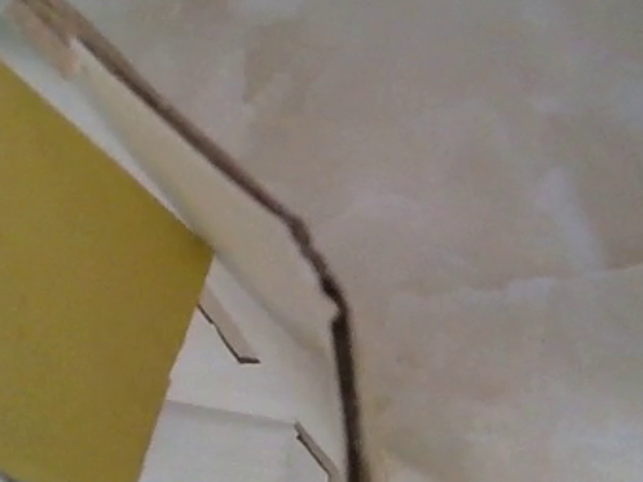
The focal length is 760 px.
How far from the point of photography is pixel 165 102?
0.611 feet

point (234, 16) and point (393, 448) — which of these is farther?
point (234, 16)

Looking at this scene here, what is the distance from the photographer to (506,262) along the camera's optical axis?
0.560 feet

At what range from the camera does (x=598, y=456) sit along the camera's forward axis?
0.526 feet

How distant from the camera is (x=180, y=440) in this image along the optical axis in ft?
0.58

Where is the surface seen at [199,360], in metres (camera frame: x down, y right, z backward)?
(0.028, -0.028, -0.180)

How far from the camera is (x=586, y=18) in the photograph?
0.18 meters

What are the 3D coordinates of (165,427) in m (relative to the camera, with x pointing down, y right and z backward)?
(0.044, -0.037, -0.180)

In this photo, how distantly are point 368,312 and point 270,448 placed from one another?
3.9cm

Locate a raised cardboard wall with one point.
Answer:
[343,366]

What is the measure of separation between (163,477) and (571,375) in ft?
0.32

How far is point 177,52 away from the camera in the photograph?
19.4 cm

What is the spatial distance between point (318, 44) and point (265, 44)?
14 millimetres

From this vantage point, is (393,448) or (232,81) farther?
(232,81)

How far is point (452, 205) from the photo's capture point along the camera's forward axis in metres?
0.17

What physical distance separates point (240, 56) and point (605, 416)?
0.400 feet

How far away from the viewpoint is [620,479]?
159 mm
